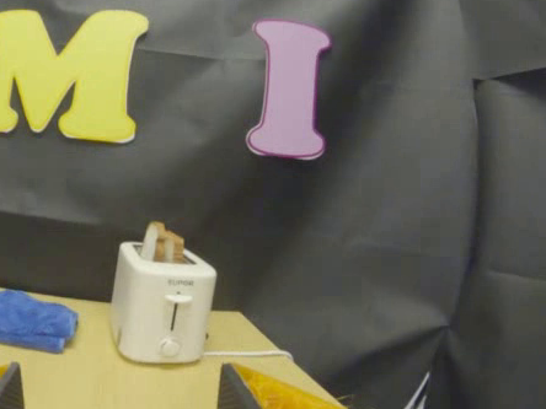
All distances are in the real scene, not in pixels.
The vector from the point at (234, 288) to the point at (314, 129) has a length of 14.6in.
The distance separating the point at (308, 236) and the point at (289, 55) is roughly 14.8in.
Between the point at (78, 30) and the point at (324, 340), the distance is 33.3in.
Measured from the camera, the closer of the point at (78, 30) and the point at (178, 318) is the point at (178, 318).
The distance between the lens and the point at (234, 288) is 30.2in.
